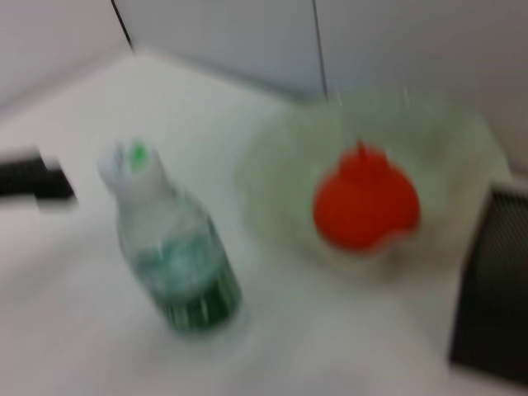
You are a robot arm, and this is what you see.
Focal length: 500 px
> Which side of the frame, right or left, would you cut away to lose the orange at (365, 205) while keeping the upright bottle at (174, 256)?
Right.
> To put the orange at (365, 205) dead centre, is aiming the camera a bit more to the right the correct fix?
Yes.
> After a quarter turn to the left, which edge would the upright bottle at (174, 256) be closer to, the bottom or top?
Bottom.
